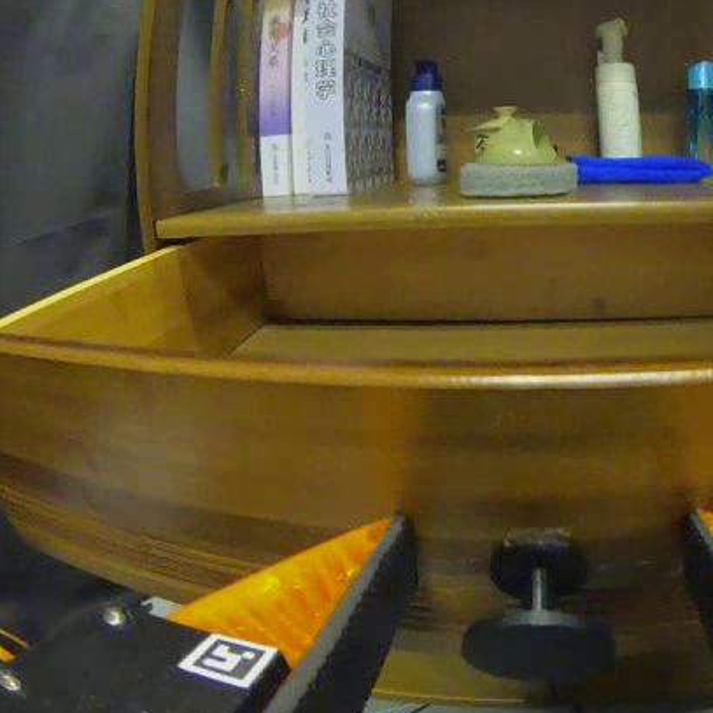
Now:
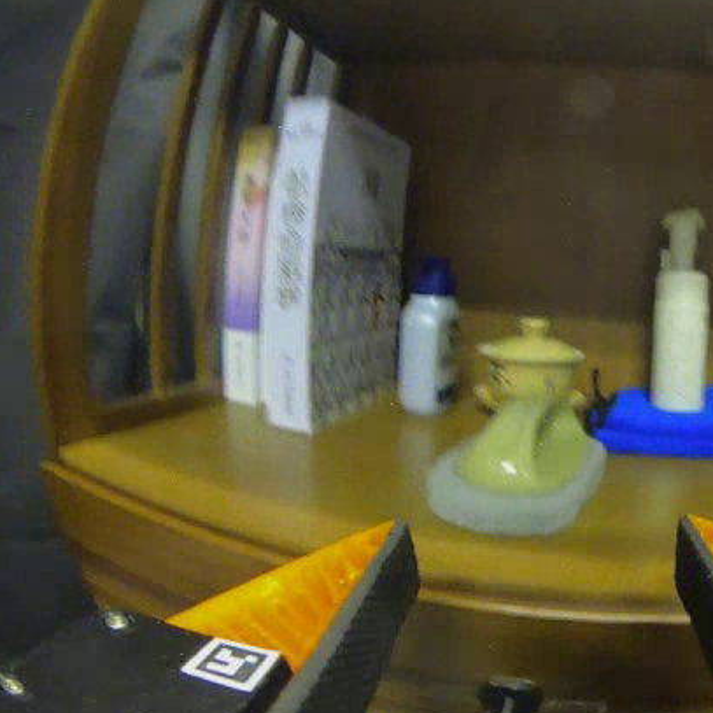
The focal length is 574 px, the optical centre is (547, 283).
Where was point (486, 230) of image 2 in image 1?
[454, 55]
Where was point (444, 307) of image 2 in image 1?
[436, 98]
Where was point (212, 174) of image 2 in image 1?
[248, 19]
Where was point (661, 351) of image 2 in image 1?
[605, 120]
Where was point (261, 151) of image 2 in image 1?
[284, 0]
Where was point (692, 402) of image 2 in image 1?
[633, 153]
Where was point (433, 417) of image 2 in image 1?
[434, 180]
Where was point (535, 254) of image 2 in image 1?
[496, 70]
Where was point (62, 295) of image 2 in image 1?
[167, 90]
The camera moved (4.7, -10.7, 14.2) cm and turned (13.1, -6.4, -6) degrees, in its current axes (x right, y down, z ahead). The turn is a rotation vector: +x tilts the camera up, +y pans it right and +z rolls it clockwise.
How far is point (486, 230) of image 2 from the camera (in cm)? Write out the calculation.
Match in image 1: (454, 55)
Lens distortion: too large to triangulate
Depth ≈ 53.5 cm
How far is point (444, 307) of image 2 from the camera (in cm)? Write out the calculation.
Match in image 1: (436, 98)
Lens distortion: too large to triangulate
Depth ≈ 41.7 cm
